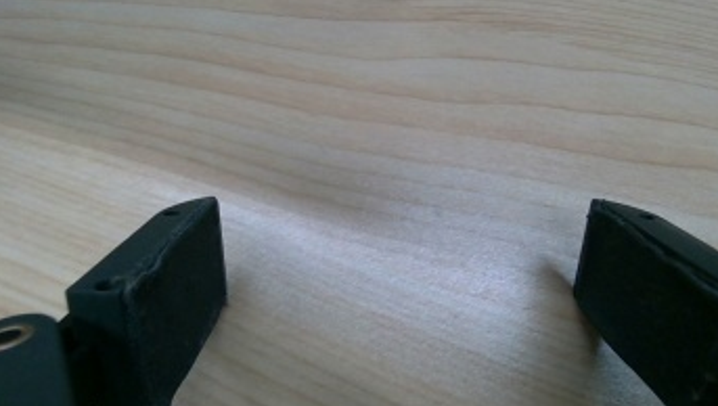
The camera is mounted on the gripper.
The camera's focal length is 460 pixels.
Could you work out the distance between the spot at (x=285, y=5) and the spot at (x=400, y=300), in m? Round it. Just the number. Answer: 0.10
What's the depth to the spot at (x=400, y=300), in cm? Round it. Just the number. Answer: 10
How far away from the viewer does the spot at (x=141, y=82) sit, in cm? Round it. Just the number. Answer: 13
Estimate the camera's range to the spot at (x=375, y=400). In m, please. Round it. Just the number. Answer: 0.09
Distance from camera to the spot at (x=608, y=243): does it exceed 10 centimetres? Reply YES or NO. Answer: NO.
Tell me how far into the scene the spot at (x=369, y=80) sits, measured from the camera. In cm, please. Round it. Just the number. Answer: 13
